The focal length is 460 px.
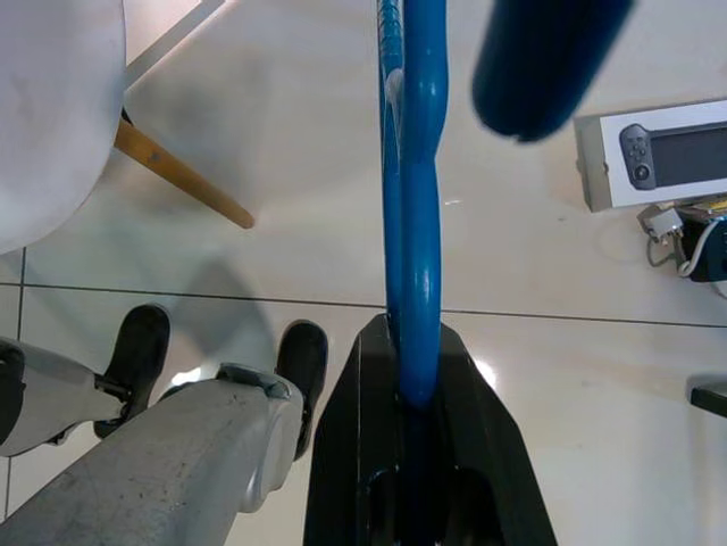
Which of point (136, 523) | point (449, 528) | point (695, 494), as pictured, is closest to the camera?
point (449, 528)

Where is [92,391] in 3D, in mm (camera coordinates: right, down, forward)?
(-301, 140, 504)

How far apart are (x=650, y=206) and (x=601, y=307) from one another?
0.508 feet

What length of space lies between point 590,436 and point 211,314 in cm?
56.2

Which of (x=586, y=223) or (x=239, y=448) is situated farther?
(x=586, y=223)

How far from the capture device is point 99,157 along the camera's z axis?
24.6cm

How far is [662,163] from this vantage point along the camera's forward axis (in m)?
0.57

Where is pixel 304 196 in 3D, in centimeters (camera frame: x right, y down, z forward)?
(-8.0, -9.8, 63.7)

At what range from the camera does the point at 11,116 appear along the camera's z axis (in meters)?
0.21

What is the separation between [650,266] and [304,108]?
53.0 centimetres

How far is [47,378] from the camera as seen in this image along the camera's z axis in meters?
0.42

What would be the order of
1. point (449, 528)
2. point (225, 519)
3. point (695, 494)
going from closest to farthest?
point (449, 528) < point (225, 519) < point (695, 494)

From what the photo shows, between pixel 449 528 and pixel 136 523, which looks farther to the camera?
pixel 136 523

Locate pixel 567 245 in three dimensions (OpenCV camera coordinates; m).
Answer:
(0.287, -0.029, 0.633)

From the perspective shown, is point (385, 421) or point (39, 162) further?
point (39, 162)

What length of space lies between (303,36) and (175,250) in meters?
0.35

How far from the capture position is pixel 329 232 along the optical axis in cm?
64.0

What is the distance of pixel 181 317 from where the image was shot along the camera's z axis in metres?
0.65

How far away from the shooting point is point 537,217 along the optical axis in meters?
0.63

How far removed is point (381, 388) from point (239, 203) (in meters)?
0.61

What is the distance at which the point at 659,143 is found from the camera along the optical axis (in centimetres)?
57.6

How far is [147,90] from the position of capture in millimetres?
639

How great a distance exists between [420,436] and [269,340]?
59.9 cm
